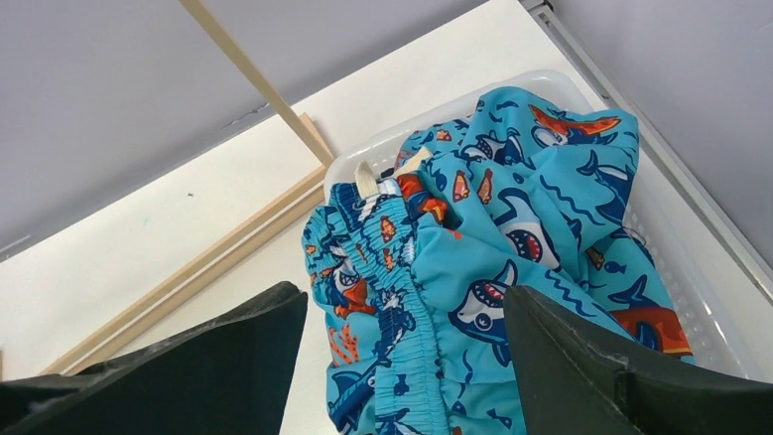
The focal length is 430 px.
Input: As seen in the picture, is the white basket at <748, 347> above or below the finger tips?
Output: below
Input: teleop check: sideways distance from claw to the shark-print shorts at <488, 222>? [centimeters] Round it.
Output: right by 4 cm
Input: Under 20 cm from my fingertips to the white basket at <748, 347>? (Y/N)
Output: N
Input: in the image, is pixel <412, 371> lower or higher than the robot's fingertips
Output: lower
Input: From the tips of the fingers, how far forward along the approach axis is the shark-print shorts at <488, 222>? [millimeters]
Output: 72 mm
